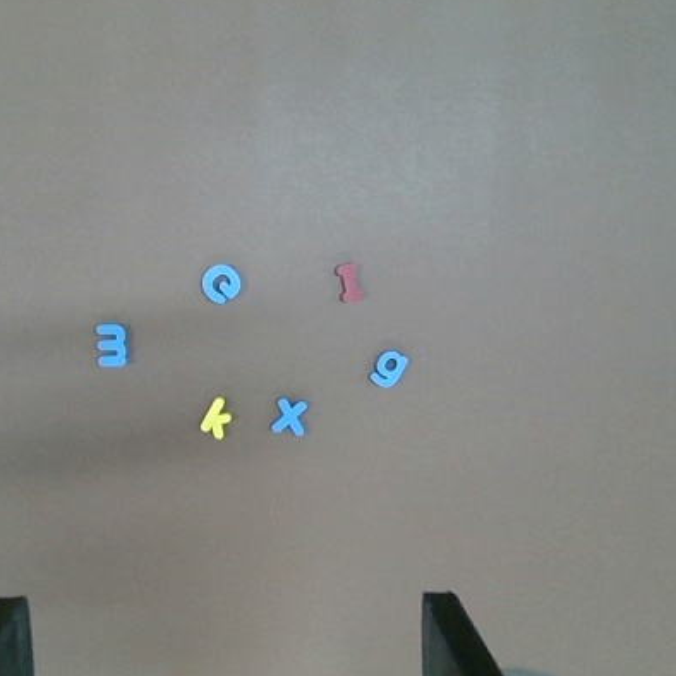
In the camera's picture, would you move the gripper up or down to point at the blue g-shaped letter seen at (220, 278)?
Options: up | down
up
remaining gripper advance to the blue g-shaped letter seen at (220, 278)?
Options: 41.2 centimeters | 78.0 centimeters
41.2 centimeters
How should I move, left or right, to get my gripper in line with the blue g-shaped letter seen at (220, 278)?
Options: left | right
left
